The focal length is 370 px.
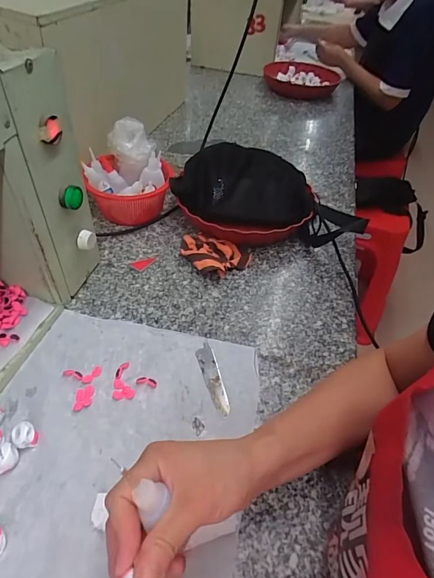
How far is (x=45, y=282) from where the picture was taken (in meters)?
0.459

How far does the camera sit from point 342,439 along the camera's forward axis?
12.97 inches

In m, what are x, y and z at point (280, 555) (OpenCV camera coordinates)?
(0.056, 0.236, 0.326)

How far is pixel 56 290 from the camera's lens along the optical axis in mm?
470

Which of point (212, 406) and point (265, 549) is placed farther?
point (212, 406)

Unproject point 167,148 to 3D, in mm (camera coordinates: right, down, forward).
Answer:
(-116, -329, 860)

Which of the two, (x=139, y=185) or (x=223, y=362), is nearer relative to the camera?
(x=223, y=362)

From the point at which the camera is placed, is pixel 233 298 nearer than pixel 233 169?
Yes

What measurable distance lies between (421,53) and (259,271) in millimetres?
1088

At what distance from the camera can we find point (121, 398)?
417 mm

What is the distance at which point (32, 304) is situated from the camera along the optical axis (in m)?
0.478

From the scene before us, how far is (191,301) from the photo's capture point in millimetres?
530

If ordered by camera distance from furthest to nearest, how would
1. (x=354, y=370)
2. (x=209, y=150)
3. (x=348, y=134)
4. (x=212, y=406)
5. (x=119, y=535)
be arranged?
(x=348, y=134), (x=209, y=150), (x=212, y=406), (x=354, y=370), (x=119, y=535)

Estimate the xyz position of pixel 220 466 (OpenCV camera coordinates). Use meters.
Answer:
(0.002, 0.122, 0.253)

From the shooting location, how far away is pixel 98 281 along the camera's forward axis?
0.545 m

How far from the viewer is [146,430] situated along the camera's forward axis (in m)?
0.394

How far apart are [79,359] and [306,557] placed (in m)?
0.314

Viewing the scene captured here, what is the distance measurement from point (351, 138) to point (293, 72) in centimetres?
44.3

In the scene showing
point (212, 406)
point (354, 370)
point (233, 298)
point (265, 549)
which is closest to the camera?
point (265, 549)

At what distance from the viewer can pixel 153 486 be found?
236 millimetres

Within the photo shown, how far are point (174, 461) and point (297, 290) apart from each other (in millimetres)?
359

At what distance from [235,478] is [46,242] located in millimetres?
326

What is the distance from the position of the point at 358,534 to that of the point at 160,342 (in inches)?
11.85
